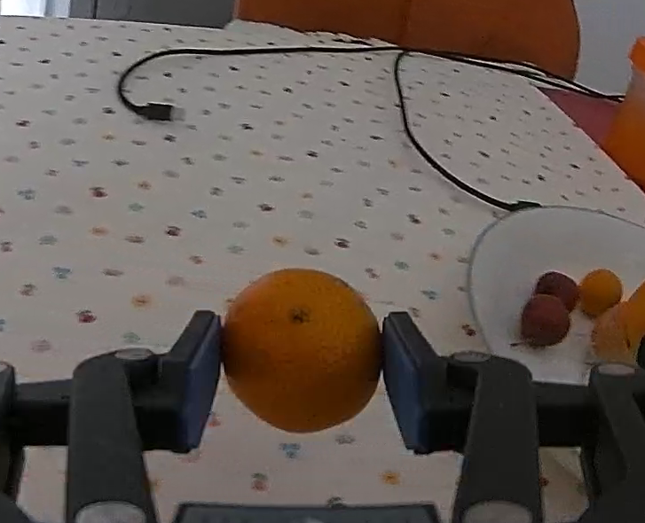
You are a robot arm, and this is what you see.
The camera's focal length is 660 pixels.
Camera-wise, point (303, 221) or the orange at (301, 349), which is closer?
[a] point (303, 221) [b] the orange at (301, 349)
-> [b]
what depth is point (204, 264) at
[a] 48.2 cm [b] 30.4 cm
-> [b]
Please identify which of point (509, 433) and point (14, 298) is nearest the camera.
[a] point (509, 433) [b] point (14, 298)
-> [a]
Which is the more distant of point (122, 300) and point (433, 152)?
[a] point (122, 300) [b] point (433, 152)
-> [b]
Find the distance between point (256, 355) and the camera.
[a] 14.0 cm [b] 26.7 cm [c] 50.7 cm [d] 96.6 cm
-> [a]
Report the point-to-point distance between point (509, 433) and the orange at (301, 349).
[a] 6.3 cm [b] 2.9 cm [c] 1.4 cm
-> [a]
